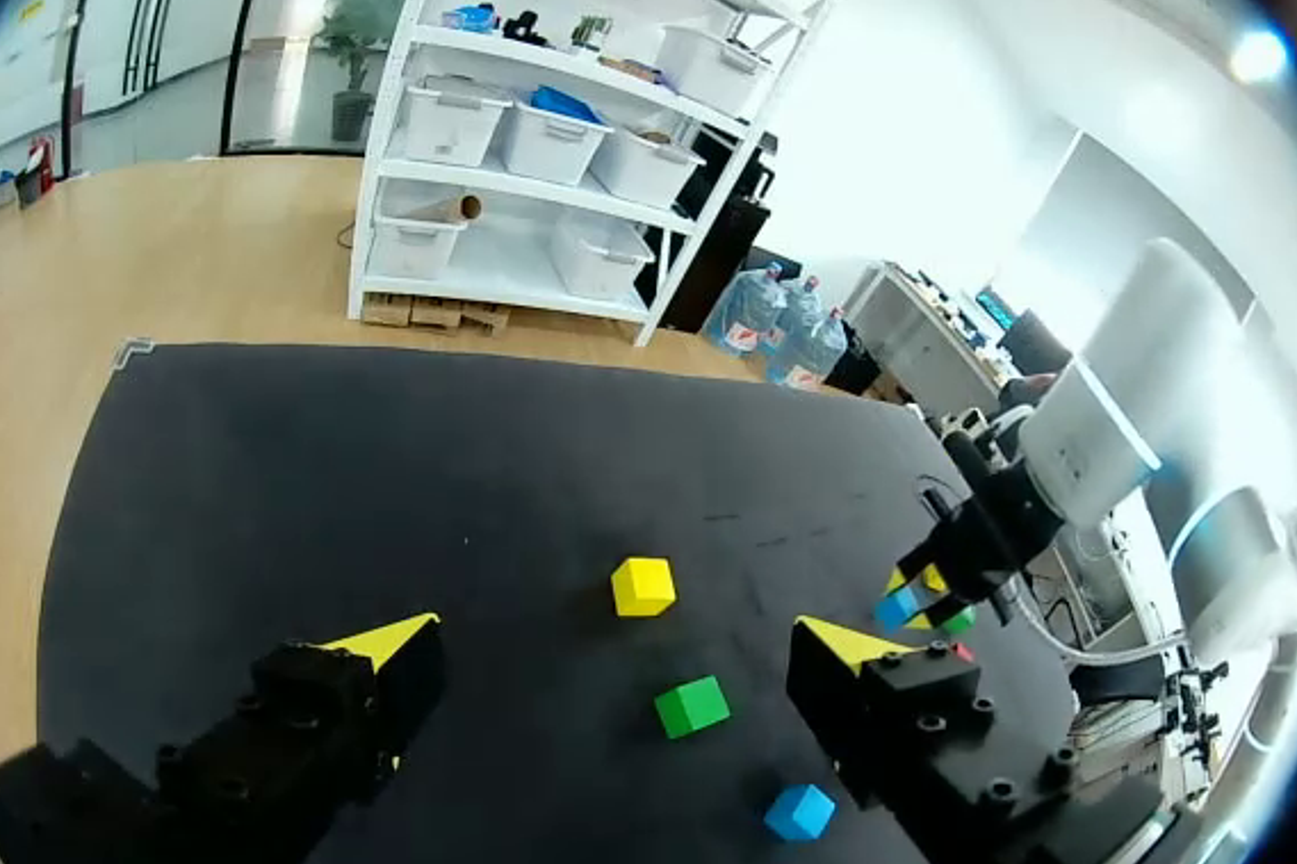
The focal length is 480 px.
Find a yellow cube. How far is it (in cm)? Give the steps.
Position in the image: (641, 580)
Edges: (614, 588), (673, 588)
Size in pixels = 673 - 614 = 59 px
Real size ≈ 3.9 cm
Distance from the camera = focal length * real size / size in pixels = 480 * 3.9 / 59 = 31.7 cm
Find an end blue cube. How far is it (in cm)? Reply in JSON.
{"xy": [798, 814], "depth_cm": 22.1}
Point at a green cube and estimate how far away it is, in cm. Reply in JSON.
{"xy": [696, 705], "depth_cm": 25.4}
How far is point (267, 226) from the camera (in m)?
1.55
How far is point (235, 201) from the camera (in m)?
1.57
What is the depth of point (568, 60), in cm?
102.2
